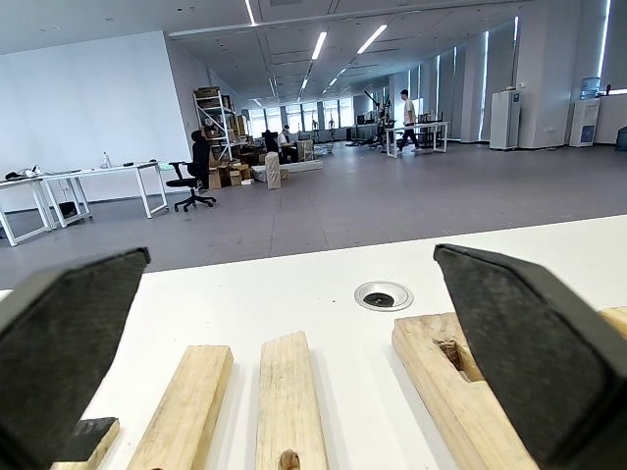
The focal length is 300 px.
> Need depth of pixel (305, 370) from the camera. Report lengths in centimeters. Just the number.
21.1
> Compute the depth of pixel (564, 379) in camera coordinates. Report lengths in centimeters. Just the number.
4.9
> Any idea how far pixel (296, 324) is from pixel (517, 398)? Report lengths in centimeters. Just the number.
25.7
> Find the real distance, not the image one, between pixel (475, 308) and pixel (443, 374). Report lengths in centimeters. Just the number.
14.4
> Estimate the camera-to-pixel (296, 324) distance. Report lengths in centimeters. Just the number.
30.4
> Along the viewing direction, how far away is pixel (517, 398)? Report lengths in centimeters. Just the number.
6.2
